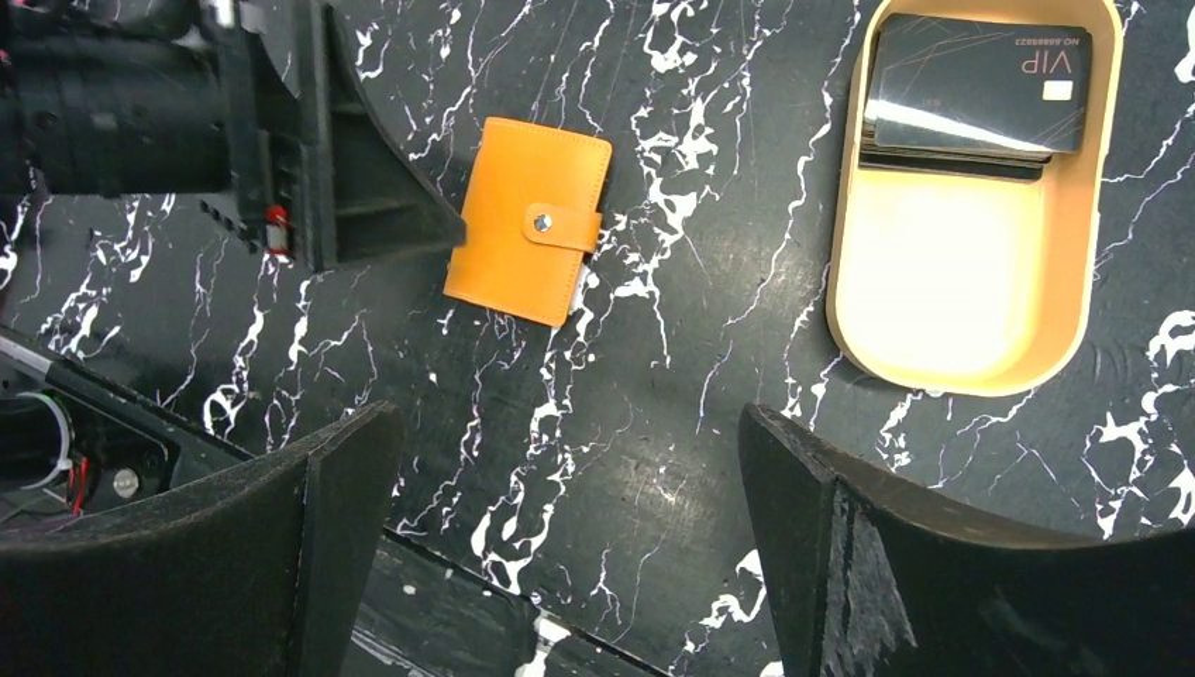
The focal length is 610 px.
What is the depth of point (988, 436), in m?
0.301
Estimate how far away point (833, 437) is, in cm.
31.7
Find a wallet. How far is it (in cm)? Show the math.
Location: (533, 219)
Endpoints: (509, 313), (552, 129)
Size in the image = sqrt((552 - 509)**2 + (313 - 129)**2) = 189 px
Real size ~ 10.3 cm
Distance = focal length * real size / size in the image = 610 * 10.3 / 189 = 33.2 cm
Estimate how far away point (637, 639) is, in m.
0.338
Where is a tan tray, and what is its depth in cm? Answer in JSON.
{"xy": [964, 250], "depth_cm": 30.3}
